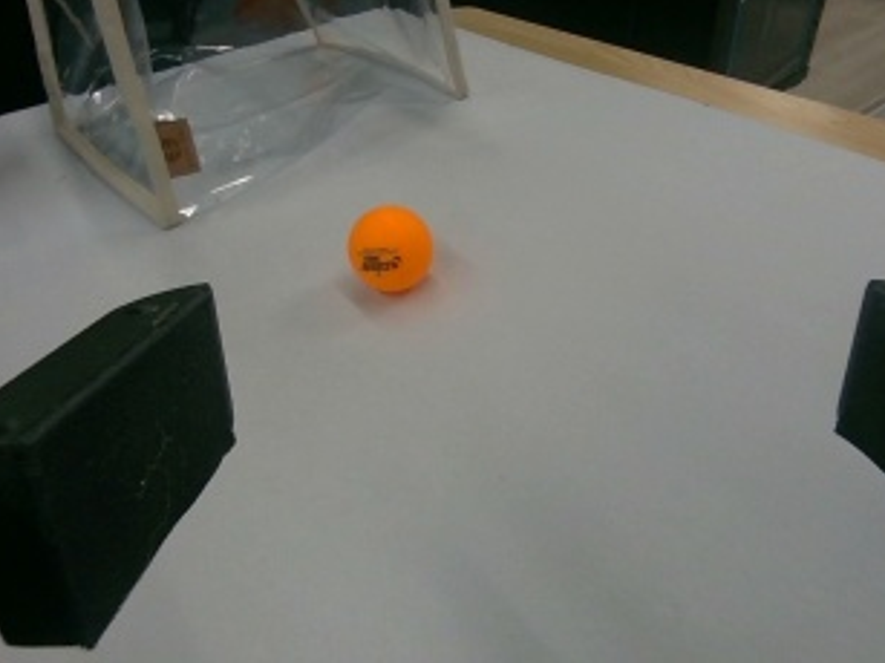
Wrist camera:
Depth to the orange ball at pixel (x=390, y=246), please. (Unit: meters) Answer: About 0.279 meters
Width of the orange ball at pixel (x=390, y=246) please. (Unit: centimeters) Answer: About 3.6 centimeters
